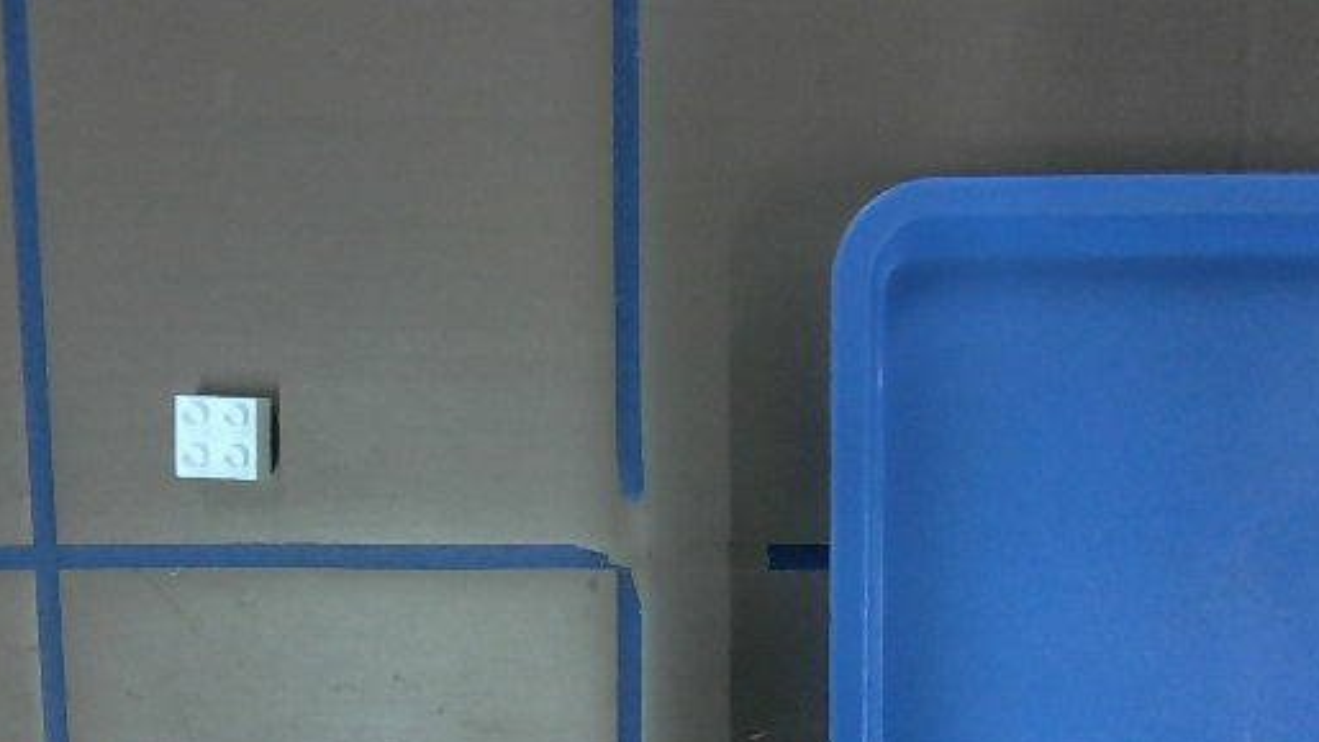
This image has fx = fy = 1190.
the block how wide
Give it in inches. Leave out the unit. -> 1.4
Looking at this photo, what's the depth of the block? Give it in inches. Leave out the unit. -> 18.3
